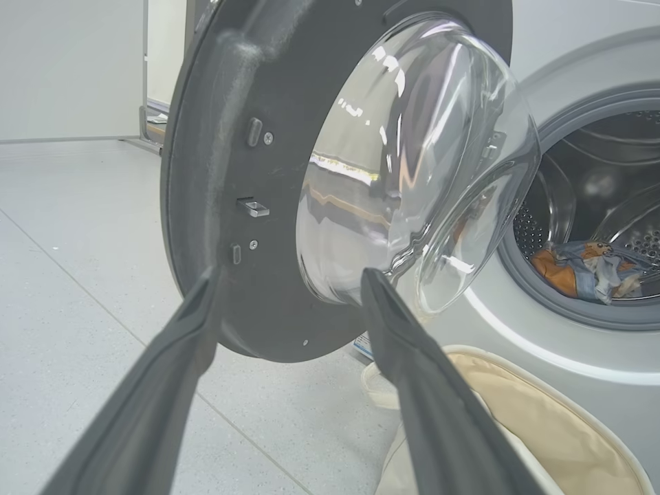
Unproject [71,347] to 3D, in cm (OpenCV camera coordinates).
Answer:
(-53.2, 20.7, 65.1)

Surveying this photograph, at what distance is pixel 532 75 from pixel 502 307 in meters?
0.37

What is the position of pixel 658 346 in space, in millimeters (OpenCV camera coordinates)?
(480, 146, 515)

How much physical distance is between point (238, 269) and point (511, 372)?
560mm

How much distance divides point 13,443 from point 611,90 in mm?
1004

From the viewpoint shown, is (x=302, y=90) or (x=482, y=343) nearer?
(x=302, y=90)

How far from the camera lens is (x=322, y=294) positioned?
318mm

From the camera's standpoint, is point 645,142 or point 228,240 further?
point 645,142

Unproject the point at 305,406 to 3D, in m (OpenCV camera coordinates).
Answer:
(-0.050, 0.314, 0.671)

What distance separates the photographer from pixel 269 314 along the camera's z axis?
279mm

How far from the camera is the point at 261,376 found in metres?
0.71

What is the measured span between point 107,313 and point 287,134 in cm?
77.1

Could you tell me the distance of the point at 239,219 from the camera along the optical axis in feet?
0.70

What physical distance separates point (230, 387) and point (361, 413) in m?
0.27

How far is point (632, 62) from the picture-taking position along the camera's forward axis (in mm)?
430

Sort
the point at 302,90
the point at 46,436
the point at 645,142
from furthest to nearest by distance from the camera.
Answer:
the point at 645,142 → the point at 46,436 → the point at 302,90

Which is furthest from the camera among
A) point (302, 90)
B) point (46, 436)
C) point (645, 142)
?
point (645, 142)

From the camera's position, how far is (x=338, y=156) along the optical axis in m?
0.24

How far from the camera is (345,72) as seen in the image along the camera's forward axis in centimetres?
22.4

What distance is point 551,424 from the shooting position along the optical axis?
56.5 centimetres

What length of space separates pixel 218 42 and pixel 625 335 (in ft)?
2.19

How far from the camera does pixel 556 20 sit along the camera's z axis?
44.2 centimetres
